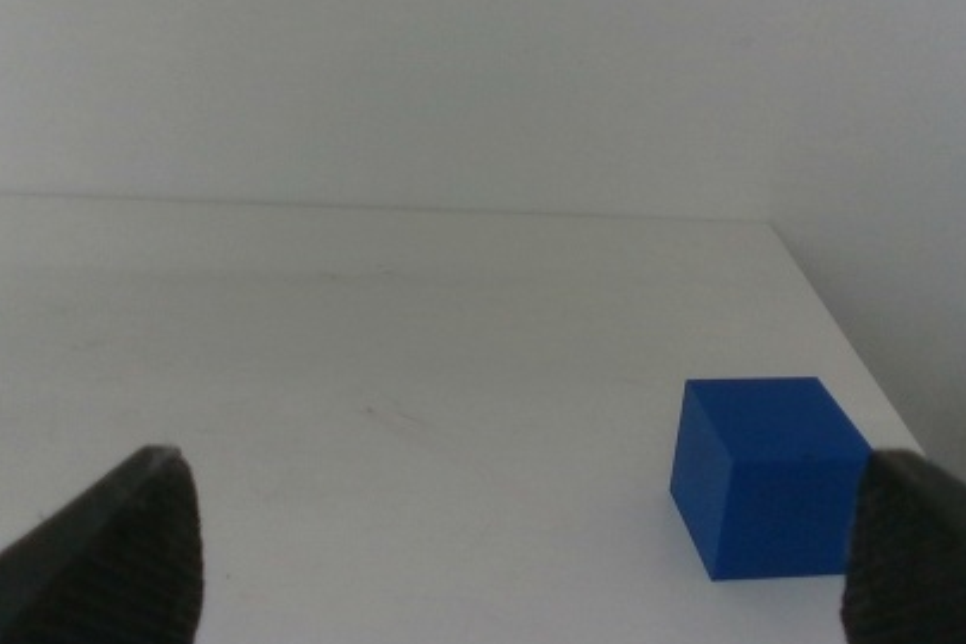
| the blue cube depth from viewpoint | 36.0 centimetres. |
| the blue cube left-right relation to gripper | Right. |
